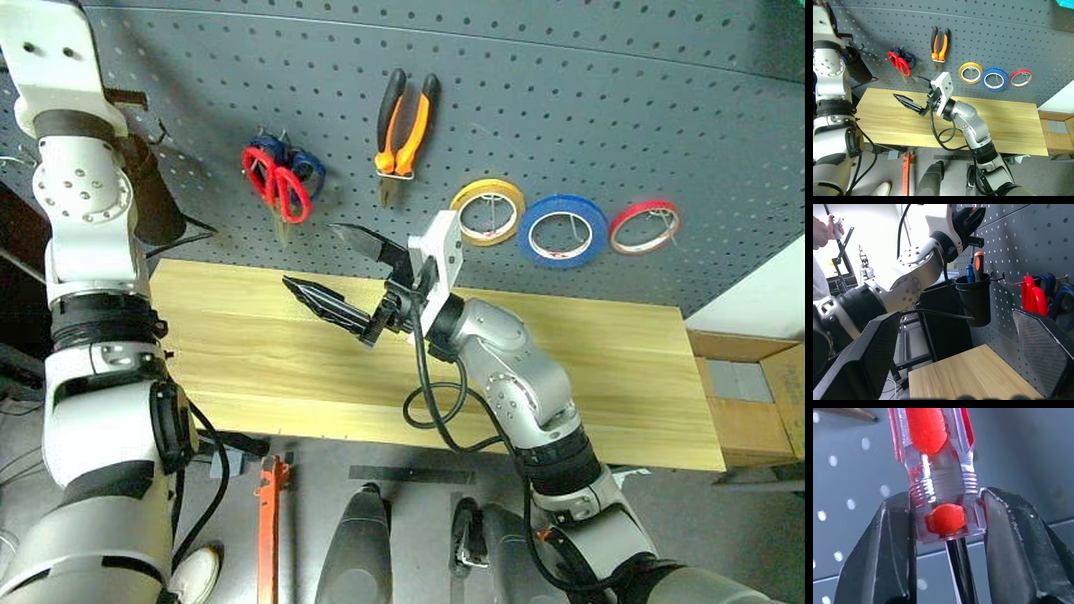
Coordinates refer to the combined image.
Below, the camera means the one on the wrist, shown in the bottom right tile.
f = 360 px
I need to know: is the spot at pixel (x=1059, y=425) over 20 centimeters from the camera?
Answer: no
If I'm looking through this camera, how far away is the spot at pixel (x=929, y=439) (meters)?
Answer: 0.094 meters
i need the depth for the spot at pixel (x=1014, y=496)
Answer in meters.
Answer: 0.089 meters
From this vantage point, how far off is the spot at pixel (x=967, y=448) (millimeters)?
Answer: 98 millimeters
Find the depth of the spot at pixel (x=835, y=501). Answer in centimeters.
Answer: 18.2 centimeters
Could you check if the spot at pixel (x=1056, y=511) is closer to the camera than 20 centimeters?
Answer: yes
